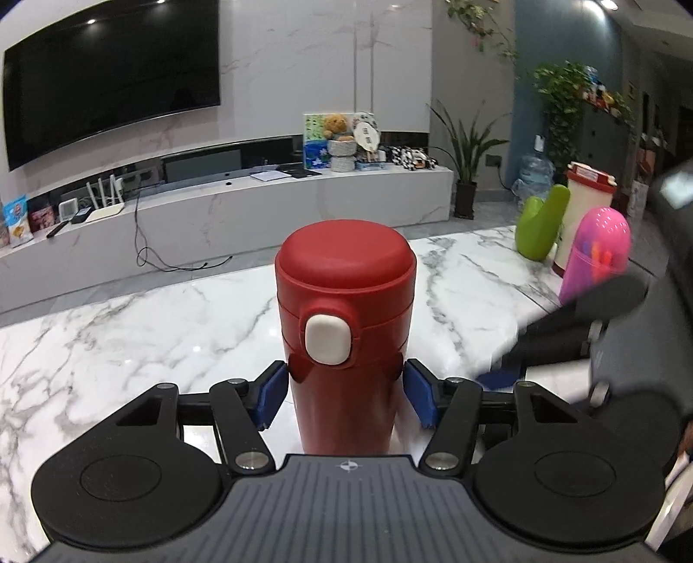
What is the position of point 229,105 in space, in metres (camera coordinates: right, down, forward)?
(-0.564, -0.876, 1.288)

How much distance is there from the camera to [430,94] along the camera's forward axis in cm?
161.1

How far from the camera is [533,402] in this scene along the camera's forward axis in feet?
0.269

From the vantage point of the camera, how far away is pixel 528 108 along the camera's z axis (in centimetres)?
184.0

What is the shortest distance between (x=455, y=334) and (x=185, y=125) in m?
1.514

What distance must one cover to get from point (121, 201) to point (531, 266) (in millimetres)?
1600

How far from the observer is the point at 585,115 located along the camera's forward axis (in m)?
1.746

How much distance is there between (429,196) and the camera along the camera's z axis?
5.453 feet

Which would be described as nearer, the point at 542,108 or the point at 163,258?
the point at 163,258

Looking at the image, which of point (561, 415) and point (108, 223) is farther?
point (108, 223)

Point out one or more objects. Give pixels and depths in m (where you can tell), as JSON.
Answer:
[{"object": "red lid", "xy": [590, 175], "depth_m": 0.358}, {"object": "red flask", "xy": [344, 329], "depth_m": 0.105}, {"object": "white marble table", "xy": [129, 347], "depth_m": 0.319}, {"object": "green holder", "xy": [542, 223], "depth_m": 0.445}, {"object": "wall TV", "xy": [108, 73]}, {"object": "TV bench", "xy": [242, 203], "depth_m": 1.323}]

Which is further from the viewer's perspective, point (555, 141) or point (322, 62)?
point (555, 141)

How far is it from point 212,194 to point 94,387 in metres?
1.157

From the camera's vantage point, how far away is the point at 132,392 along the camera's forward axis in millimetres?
264

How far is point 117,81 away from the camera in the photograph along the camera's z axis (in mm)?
920

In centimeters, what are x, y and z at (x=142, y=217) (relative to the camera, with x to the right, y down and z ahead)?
(-87.8, -30.9, 115.7)

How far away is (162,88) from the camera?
1.041 metres

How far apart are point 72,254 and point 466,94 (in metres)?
2.350
